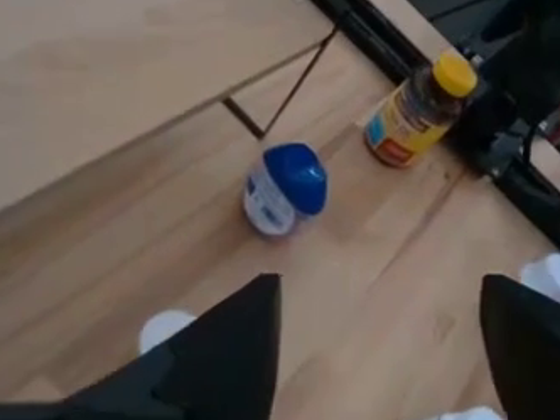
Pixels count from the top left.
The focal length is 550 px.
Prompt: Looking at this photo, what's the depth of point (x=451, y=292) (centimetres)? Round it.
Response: The depth is 58 cm.

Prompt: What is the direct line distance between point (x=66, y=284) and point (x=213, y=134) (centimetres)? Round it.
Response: Estimated: 21 cm.

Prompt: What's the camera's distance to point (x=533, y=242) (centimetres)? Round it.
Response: It's 68 cm away.

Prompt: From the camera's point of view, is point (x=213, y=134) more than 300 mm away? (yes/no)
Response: Yes.

